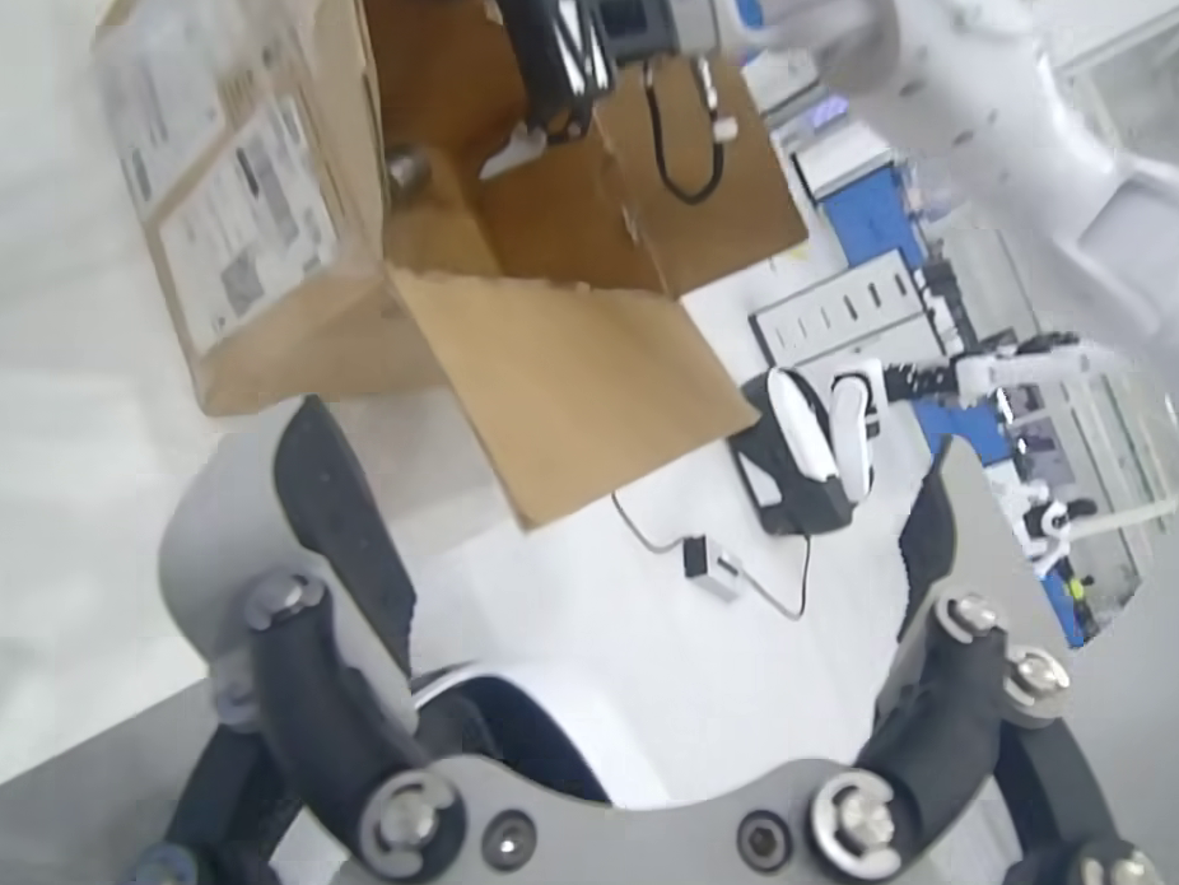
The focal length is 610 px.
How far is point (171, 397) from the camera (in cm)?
31.2
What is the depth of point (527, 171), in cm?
54.5
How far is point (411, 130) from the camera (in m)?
0.546
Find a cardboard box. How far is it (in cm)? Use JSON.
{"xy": [209, 74], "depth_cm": 29.6}
